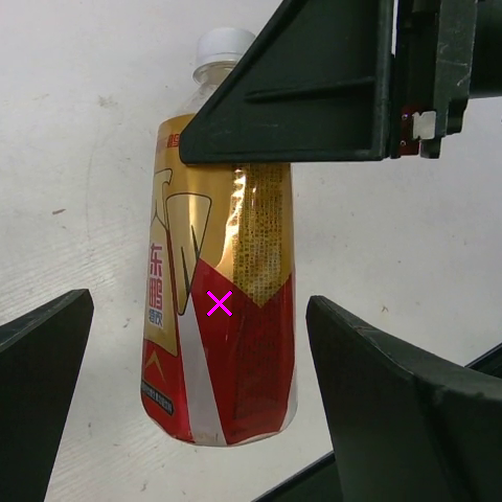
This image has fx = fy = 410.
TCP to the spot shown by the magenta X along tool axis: 0.6 centimetres
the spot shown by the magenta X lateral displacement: 0.8 centimetres to the right
